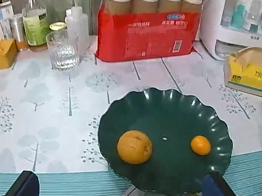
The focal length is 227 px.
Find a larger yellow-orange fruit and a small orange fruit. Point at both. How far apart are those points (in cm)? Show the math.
Larger yellow-orange fruit: at (135, 147), depth ≈ 33.2 cm
Small orange fruit: at (200, 146), depth ≈ 36.3 cm
Gap in the image plane ≈ 11.5 cm
Depth gap = 36.3 - 33.2 = 3.1 cm
Distance = sqrt(gap in the image plane^2 + depth gap^2) = sqrt(11.5^2 + 3.1^2) = 11.9 cm
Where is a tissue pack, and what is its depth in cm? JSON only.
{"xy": [252, 76], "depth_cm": 48.6}
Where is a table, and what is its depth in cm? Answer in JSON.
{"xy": [9, 122], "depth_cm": 43.1}
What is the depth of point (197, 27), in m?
0.571
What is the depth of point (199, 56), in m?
0.637
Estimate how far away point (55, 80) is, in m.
0.534
